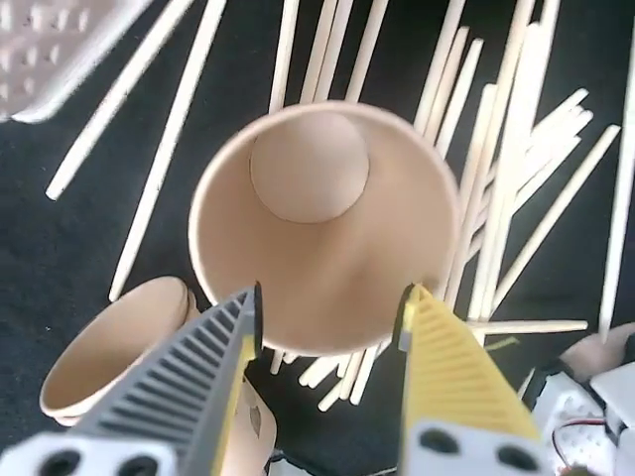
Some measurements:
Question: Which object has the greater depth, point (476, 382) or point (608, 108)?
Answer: Point (608, 108).

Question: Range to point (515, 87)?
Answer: Looks like 207 mm.

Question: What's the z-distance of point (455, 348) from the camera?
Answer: Its depth is about 101 mm.

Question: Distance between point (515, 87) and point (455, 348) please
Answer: About 153 mm apart.

